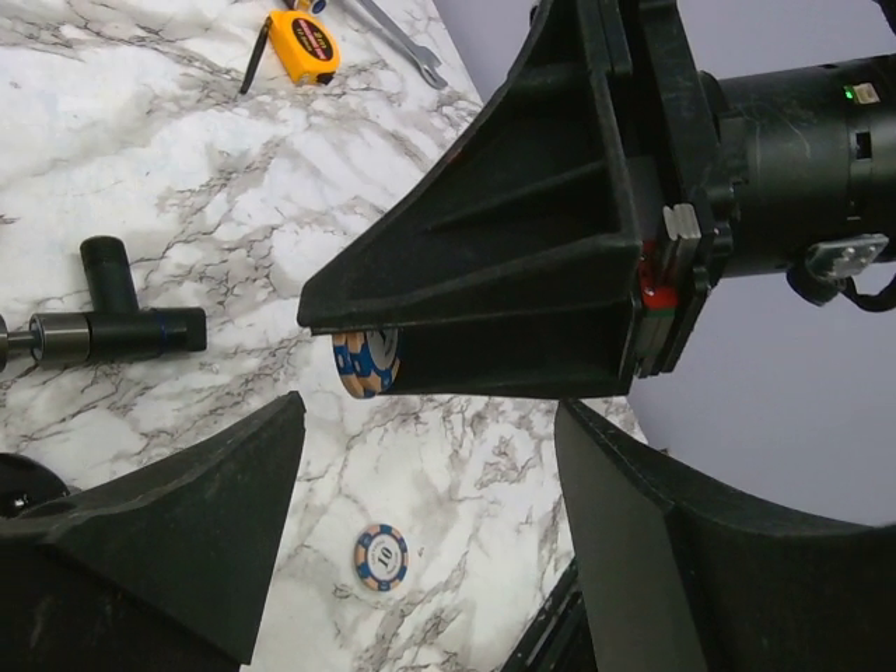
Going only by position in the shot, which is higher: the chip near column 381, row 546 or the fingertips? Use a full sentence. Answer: In the shot, the fingertips appear higher than the chip near column 381, row 546.
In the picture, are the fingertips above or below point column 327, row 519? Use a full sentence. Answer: In the picture, the fingertips are above point column 327, row 519.
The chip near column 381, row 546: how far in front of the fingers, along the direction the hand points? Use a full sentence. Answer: The forward offset of the chip near column 381, row 546 from the gripper's fingertips along the tool axis is 43mm.
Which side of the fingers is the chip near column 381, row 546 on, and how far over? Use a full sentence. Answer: Laterally, the chip near column 381, row 546 lies away from the gripper tips by 39mm to the left.
